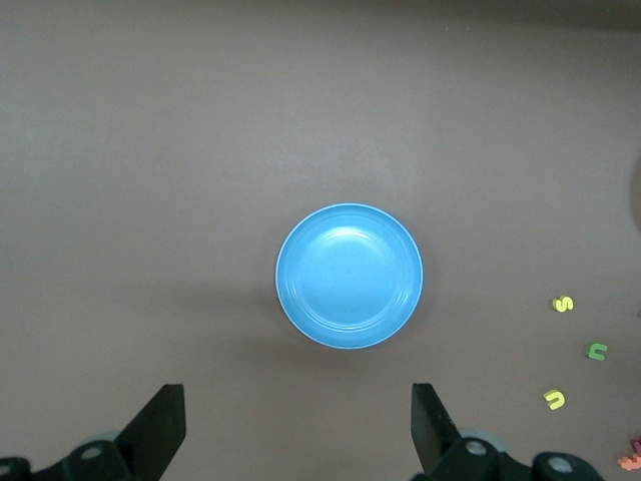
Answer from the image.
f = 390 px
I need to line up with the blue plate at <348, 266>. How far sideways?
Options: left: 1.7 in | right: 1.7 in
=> right: 1.7 in
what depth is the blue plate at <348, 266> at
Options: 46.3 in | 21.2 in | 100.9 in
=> 21.2 in
